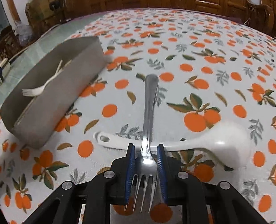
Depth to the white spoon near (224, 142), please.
10.9 cm
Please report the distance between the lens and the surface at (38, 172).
13.3 cm
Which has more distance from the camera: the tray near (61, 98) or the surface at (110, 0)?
the surface at (110, 0)
